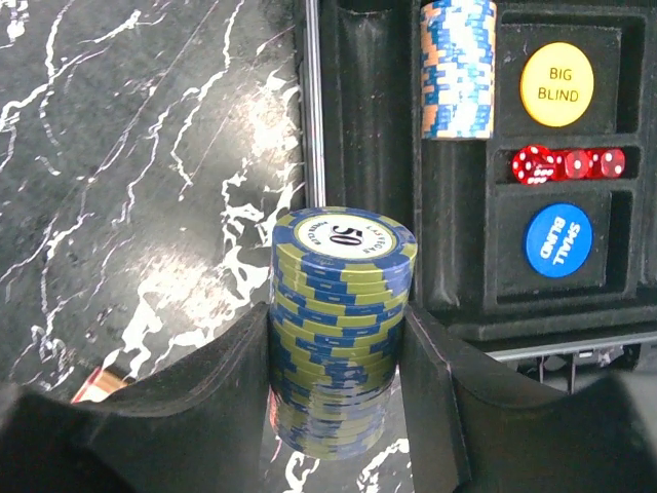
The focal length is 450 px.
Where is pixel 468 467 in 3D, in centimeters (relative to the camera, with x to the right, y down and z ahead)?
(2.2, 3.4, 6.7)

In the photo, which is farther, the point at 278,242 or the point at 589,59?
the point at 589,59

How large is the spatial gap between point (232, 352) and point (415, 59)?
197 millimetres

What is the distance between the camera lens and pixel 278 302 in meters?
0.119

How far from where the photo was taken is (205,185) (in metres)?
0.257

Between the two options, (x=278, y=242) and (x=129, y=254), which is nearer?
(x=278, y=242)

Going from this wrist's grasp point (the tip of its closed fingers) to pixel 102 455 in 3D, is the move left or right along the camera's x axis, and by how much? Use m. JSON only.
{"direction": "left", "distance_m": 0.027}

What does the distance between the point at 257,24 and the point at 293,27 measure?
0.78 inches

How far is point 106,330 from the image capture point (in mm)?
262

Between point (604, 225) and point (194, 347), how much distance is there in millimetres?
279

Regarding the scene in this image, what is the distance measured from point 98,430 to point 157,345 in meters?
0.240

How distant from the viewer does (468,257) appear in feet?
0.900

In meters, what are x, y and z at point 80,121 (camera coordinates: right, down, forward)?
(-0.132, -0.067, 0.241)

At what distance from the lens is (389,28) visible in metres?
0.243

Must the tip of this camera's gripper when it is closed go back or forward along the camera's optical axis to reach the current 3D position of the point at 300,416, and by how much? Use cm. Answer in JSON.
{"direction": "back", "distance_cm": 2.2}

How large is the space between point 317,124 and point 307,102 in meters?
0.014

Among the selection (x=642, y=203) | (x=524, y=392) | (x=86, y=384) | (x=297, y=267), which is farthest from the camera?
(x=642, y=203)

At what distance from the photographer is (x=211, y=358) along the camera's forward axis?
0.305 feet

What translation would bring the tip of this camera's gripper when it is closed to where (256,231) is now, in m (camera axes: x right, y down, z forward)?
(-0.046, -0.029, 0.117)

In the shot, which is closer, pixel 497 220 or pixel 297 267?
pixel 297 267

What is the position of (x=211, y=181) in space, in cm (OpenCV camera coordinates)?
(-6.6, -3.7, 25.7)

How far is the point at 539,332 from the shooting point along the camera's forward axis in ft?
0.853

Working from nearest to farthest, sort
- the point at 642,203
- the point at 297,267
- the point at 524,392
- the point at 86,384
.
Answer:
the point at 524,392, the point at 297,267, the point at 86,384, the point at 642,203

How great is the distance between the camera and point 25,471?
3.7 centimetres

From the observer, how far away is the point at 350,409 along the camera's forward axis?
4.87 inches

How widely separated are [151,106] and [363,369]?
197 mm

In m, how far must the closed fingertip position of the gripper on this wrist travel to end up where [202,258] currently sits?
0.138
